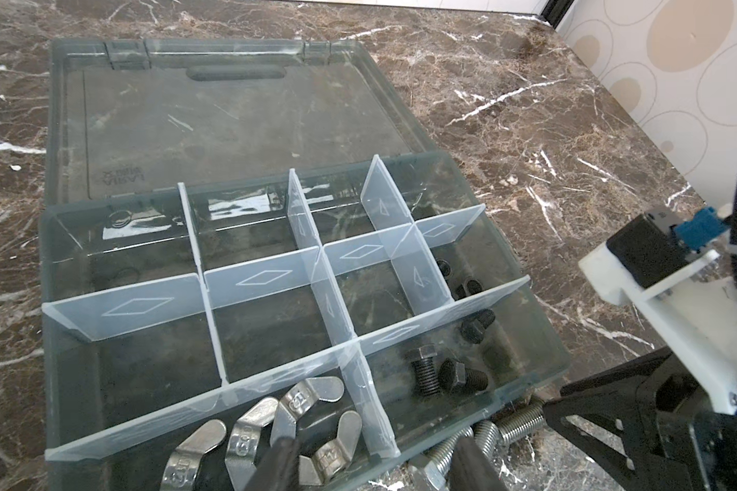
Would a small pan to the right move the lid closer to the edge of the picture?

Yes.

Would shoving the lid rightward bring it closer to the middle of the picture?

Yes.

